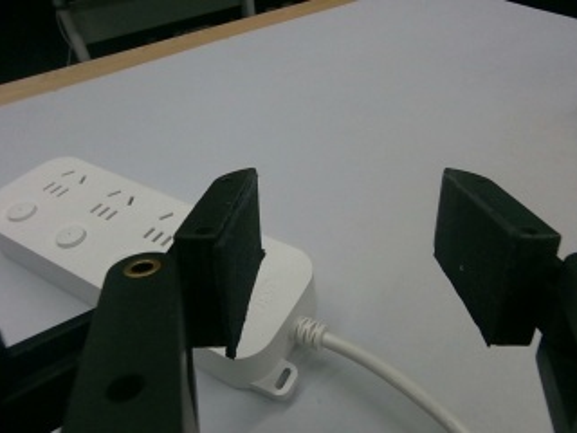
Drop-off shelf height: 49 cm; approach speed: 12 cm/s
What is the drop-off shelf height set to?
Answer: 49 cm
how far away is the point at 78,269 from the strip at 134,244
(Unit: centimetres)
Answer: 2.8
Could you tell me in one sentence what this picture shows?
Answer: A black two-fingered gripper is held open above a pale tabletop where a white power strip with a white cord is lying.
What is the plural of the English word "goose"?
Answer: Geese
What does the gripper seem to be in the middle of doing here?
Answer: Reaching toward a power strip
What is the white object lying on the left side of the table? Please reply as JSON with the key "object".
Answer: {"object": "power strip"}
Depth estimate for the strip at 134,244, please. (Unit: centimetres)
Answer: 21.6
